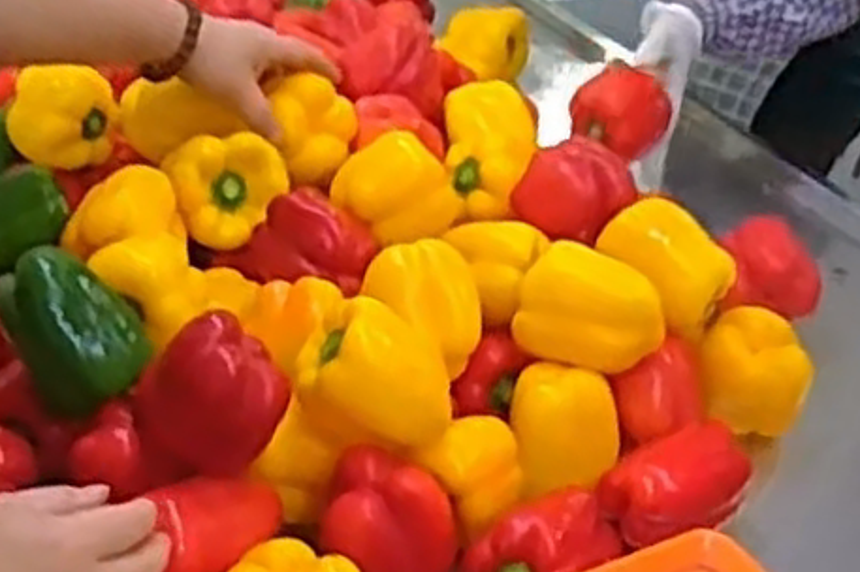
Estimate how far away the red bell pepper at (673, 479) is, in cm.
86.5
